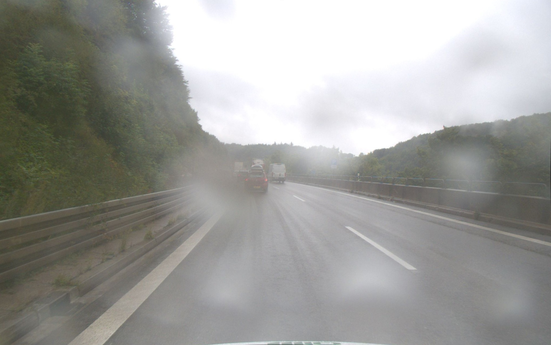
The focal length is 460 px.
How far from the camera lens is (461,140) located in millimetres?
42577

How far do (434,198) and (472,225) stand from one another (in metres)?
7.40

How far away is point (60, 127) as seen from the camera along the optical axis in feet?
44.9

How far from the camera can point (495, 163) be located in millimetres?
36554

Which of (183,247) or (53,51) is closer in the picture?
(183,247)

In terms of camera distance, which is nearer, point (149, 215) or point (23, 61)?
point (149, 215)

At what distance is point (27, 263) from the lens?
5.71 metres

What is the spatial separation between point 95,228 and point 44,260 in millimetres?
1663

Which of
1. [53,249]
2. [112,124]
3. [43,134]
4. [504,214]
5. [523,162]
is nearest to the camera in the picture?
[53,249]

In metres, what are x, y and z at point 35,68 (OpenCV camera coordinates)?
(-7.53, -2.97, 14.25)

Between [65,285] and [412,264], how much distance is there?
5.36 m

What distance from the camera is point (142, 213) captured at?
11141mm

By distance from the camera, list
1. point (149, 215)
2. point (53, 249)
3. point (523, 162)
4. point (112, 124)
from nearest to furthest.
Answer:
point (53, 249), point (149, 215), point (112, 124), point (523, 162)

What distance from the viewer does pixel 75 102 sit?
1354cm

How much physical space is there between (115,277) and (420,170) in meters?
42.9

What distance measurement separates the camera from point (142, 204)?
11.0 m

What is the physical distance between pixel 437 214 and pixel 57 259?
47.5ft

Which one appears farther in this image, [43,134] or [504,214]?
[504,214]

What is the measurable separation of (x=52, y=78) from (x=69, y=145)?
106 inches

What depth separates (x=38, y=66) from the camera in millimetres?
13338

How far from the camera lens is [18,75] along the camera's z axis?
13.7 m

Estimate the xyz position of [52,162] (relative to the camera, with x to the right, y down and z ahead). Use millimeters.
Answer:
(-5513, -168, 11233)

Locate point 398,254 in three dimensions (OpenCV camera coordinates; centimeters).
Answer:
(231, 157, 905)
